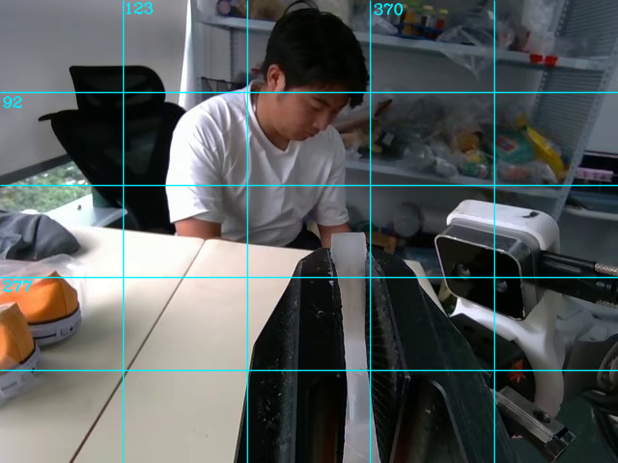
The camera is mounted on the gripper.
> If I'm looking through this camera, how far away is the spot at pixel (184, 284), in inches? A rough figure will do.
21 inches from the camera.
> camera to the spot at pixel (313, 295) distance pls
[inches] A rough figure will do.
I'd say 3 inches.
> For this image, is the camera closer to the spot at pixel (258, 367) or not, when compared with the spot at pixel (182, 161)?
yes
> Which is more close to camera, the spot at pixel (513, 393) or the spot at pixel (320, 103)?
The spot at pixel (513, 393) is the nearer one.
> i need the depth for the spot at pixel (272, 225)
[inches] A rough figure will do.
Looks like 39 inches.
